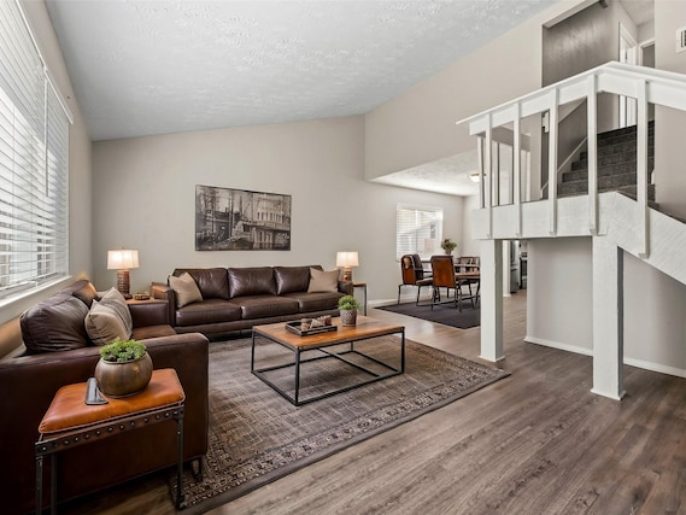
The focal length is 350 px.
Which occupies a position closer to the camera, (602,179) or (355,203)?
(602,179)

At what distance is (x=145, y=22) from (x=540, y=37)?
4.00 metres

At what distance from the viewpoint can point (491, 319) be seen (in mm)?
3345

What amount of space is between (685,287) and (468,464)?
2604mm

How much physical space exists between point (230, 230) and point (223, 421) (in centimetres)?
343

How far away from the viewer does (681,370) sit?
2876mm

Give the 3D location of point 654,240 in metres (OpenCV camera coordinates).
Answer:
(2.13, -0.12, 2.34)

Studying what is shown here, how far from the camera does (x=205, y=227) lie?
5.07 metres

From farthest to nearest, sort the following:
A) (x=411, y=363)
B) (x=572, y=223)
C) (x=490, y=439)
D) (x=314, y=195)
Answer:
(x=314, y=195) → (x=411, y=363) → (x=572, y=223) → (x=490, y=439)

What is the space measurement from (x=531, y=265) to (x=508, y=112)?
5.86 ft

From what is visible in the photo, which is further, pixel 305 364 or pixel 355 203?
pixel 355 203

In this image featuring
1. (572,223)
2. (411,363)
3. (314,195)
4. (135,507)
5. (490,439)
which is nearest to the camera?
(135,507)

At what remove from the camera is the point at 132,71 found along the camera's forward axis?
9.62ft

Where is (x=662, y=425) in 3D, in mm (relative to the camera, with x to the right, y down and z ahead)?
(1975, 1034, 2107)

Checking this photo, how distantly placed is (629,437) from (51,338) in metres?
3.07

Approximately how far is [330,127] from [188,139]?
7.76 feet

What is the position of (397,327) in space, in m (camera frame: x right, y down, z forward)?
(0.47, 0.60, 3.02)

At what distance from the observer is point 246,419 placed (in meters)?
2.29

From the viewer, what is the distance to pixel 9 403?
143 cm

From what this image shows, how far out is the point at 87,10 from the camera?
2249 mm

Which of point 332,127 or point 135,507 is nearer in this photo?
point 135,507

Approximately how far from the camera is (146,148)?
185 inches

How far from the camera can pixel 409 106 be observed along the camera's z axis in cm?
557
